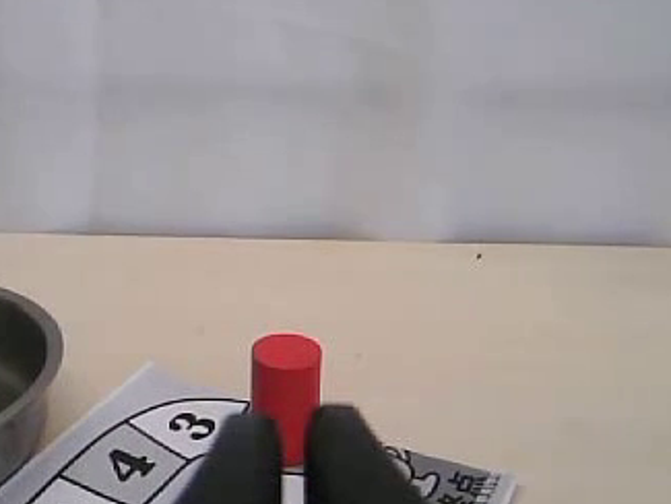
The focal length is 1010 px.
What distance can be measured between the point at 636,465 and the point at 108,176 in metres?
0.395

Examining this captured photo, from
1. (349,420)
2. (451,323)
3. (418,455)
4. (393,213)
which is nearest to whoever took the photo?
(349,420)

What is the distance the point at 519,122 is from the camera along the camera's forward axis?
698mm

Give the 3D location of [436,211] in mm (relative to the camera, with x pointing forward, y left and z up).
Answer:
(727, -71, 28)

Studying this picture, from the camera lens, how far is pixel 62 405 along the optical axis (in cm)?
52.0

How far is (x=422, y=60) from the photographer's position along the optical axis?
2.211 feet

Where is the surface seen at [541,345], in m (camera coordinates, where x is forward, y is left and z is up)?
(0.606, -0.119, -0.055)

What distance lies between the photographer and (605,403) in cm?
55.2

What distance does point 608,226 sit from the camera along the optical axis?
0.737m

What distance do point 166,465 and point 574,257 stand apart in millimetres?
358

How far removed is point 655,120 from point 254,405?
14.66 inches

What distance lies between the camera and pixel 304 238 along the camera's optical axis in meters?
0.731

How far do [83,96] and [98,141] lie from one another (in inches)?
1.33

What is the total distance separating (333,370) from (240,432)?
46.0 centimetres

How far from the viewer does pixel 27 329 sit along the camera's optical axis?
1.703ft

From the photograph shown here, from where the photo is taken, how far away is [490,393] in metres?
0.556

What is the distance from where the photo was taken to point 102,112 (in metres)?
0.681

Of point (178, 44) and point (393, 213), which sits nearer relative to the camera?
point (178, 44)

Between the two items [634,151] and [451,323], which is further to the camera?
[634,151]

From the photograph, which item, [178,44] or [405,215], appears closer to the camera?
[178,44]

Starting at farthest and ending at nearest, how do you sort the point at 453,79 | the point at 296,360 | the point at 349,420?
the point at 453,79 → the point at 296,360 → the point at 349,420

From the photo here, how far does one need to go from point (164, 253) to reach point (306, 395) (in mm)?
264

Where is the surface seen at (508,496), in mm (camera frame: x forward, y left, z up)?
(476, -79, -112)
